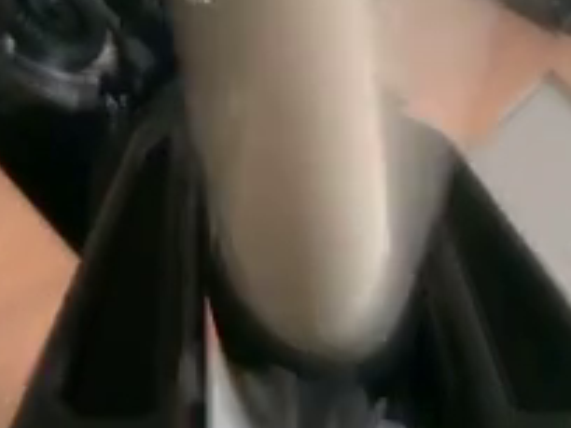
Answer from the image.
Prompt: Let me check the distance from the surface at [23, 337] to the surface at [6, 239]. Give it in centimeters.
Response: 7.5 cm

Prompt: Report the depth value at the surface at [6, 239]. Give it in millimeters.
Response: The surface at [6, 239] sits about 607 mm away.

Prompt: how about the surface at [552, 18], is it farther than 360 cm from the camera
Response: no

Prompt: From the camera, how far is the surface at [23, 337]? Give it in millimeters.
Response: The depth is 568 mm.

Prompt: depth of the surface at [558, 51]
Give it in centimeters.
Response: Looks like 168.1 cm.

